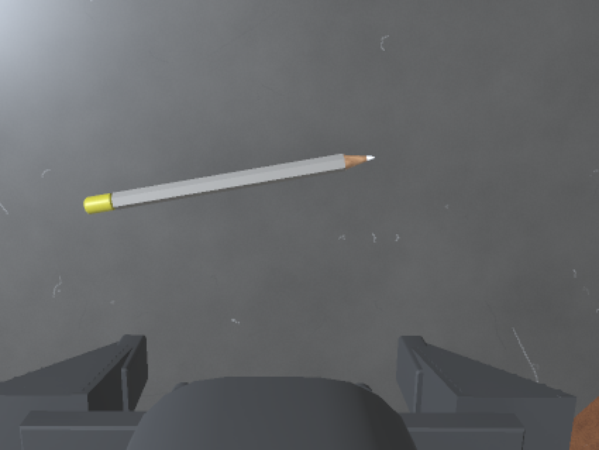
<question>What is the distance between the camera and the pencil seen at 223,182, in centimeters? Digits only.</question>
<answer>24.3</answer>
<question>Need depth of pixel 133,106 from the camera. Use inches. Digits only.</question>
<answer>9.5</answer>
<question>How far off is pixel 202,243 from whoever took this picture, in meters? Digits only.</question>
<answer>0.257</answer>
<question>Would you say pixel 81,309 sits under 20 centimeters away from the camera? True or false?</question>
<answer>false</answer>
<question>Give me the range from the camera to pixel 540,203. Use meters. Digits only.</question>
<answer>0.257</answer>
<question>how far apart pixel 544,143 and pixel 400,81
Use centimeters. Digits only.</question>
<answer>7.2</answer>
